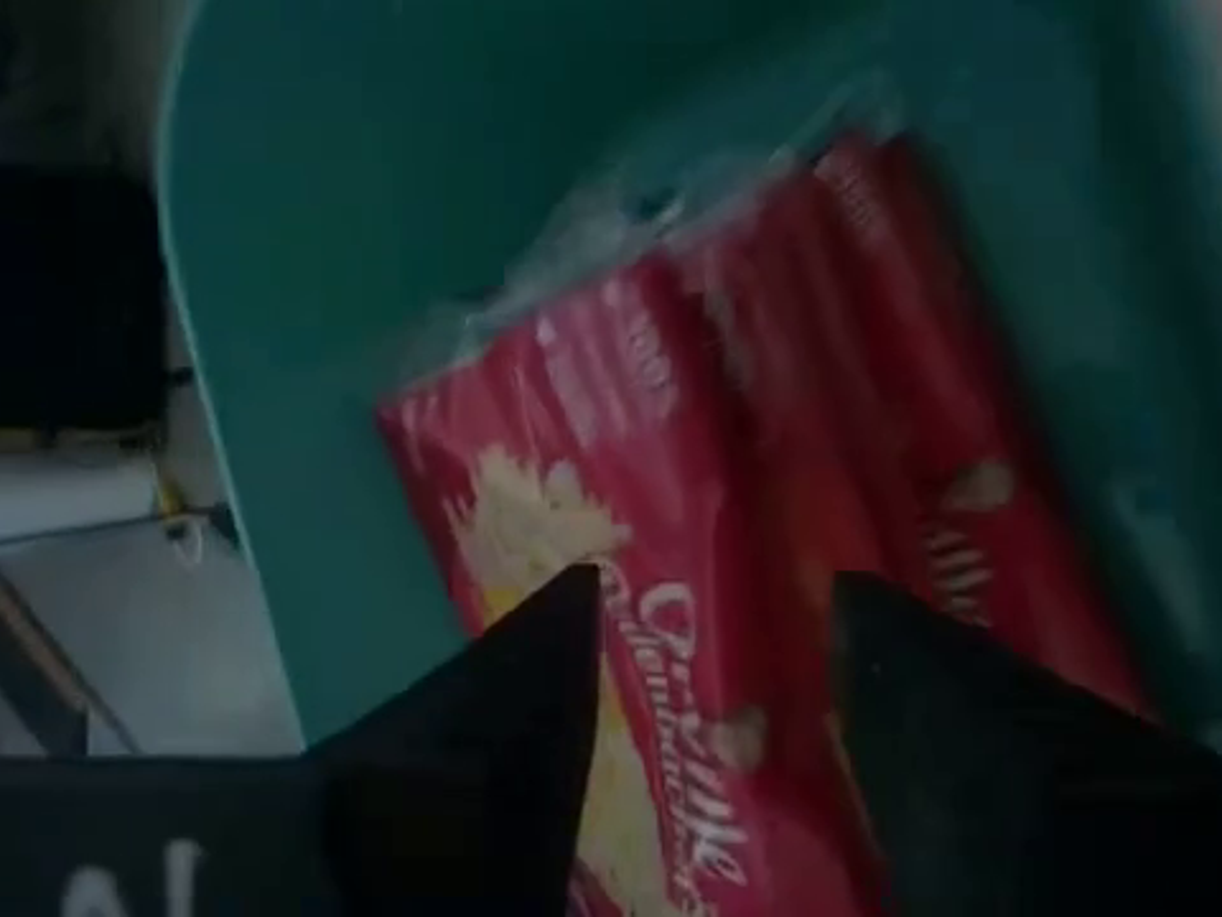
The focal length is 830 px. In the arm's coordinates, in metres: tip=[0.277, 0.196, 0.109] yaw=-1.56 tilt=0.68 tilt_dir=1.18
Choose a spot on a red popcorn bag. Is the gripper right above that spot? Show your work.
Red popcorn bag: pixel (1006, 559)
Where the gripper would land: (890, 543)
Gap right in the picture ≈ 0.016 m
Gap up in the picture ≈ -0.005 m
Picture right, in the arm's axes = (cos(yaw), sin(yaw)) = (cos(-1.56), sin(-1.56)) = (0.011, -1.000)
Picture up, in the arm's axes = (-sin(yaw), cos(yaw)) = (1.000, 0.011)
Move = gap right · picture right + gap up · picture up = 0.016 · (0.011, -1.000) + (-0.005) · (1.000, 0.011) = (-0.005, -0.016) m
Target = tip + move = (0.277, 0.196) + (-0.005, -0.016) = (0.272, 0.180) m
Length of the move = √((-0.005)² + (-0.016)²) = 0.017 m
Lined up (within 0.02 m)? 0.017 < 0.02, so yes
